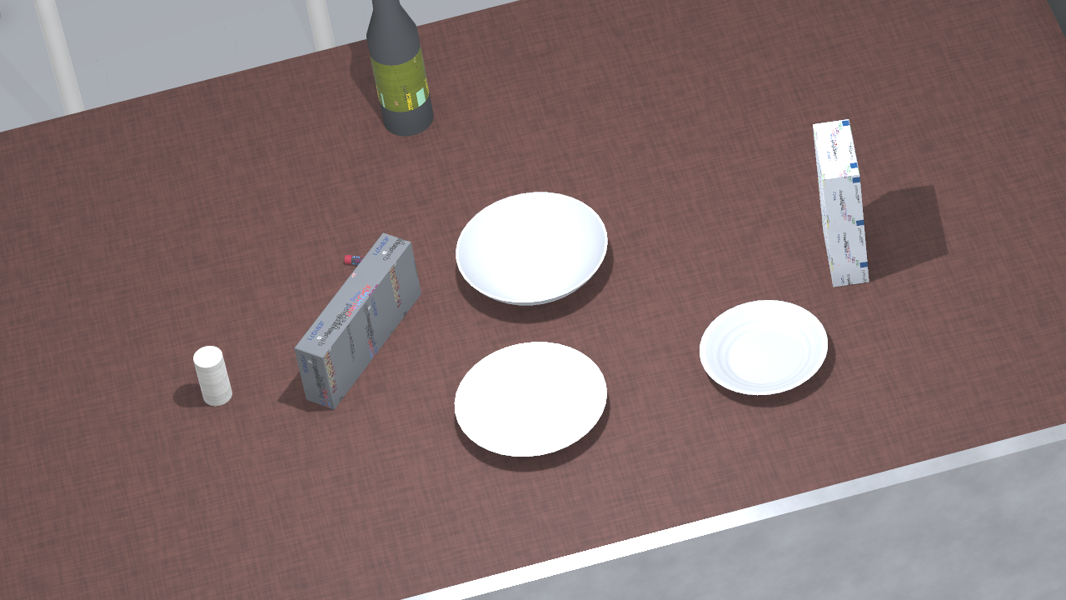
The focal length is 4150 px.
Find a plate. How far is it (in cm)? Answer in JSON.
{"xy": [530, 399], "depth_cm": 456.8}
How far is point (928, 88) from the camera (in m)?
4.834
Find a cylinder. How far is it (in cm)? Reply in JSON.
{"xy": [212, 376], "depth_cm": 458.8}
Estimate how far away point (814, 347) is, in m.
4.559
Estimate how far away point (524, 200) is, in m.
4.738
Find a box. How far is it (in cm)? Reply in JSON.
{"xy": [358, 321], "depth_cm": 458.6}
